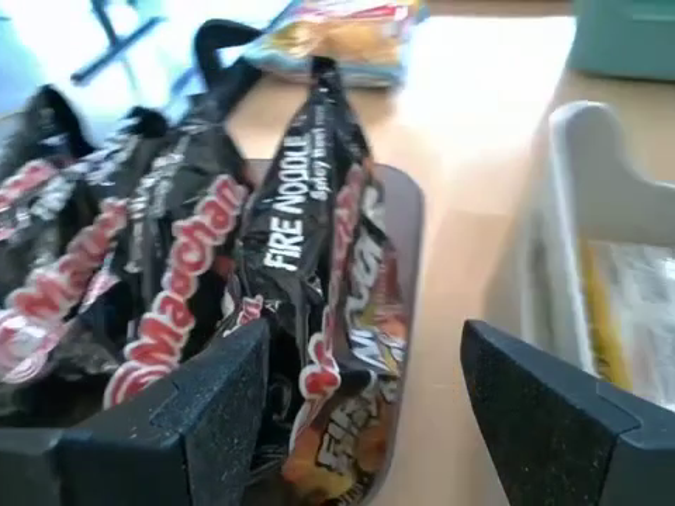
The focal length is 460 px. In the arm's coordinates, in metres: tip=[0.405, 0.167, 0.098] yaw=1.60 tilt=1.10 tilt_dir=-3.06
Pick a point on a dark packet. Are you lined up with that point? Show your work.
Dark packet: pixel (194, 189)
Where the gripper would land if lowered straight down: (376, 474)
Offset right in the image ~ -0.056 m
Offset up in the image ~ 0.069 m
Image right, in the arm's axes = (cos(yaw), sin(yaw)) = (cos(1.60), sin(1.60)) = (-0.029, 1.000)
Image up, in the arm's axes = (-sin(yaw), cos(yaw)) = (-1.000, -0.029)
Move = offset right * image right + offset up * image up = -0.056 * (-0.029, 1.000) + 0.069 * (-1.000, -0.029) = (-0.067, -0.058) m
Goal = tip + move = (0.405, 0.167) + (-0.067, -0.058) = (0.338, 0.109) m
Length of the move = sqrt((-0.067)**2 + (-0.058)**2) = 0.089 m
Lined up (within 0.02 m)? 0.089 >= 0.02, so no
